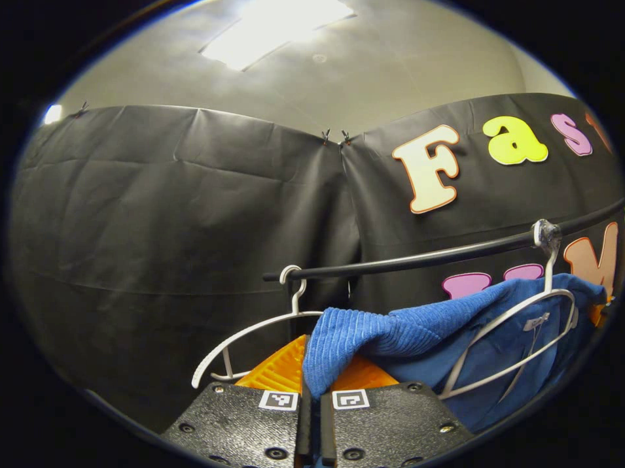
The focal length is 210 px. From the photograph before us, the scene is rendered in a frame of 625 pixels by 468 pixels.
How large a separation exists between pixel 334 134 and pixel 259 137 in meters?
0.499

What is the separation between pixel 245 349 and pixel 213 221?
1.225 ft

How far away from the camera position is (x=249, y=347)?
1.403 ft

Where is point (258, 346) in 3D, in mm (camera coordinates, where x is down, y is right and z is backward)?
(319, -136, -440)

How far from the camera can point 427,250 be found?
58.2 centimetres

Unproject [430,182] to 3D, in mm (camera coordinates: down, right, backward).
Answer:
(-199, 390, -597)

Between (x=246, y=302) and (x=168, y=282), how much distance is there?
7.75 inches

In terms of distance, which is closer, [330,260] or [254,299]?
[254,299]

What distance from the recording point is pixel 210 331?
1.279 ft

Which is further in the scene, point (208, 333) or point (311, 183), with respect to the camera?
point (311, 183)

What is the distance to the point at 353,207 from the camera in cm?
84.8

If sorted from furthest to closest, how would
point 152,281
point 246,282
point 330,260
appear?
point 330,260 > point 246,282 > point 152,281

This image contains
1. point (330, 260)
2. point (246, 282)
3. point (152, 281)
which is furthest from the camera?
point (330, 260)

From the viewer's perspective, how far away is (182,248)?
0.423 meters

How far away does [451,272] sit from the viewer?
0.508m

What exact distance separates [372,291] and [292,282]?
45.5 centimetres

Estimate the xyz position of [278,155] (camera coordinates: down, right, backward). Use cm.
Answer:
(-33.2, -12.8, -72.6)

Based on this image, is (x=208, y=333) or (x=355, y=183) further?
(x=355, y=183)

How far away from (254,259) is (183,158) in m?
0.409

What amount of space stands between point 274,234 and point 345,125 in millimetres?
930

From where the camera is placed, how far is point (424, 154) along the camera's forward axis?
0.620 meters

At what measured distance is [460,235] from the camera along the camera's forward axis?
0.503 meters

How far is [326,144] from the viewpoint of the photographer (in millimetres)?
940
